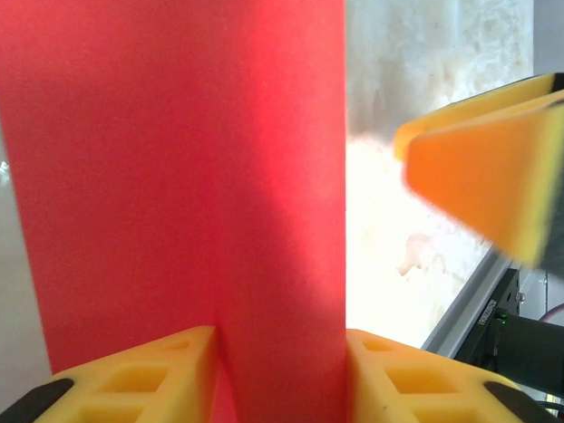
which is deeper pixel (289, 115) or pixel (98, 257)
Pixel (98, 257)
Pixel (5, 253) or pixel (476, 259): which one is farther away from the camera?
Pixel (476, 259)
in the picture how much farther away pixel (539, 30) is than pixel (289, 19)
403 mm
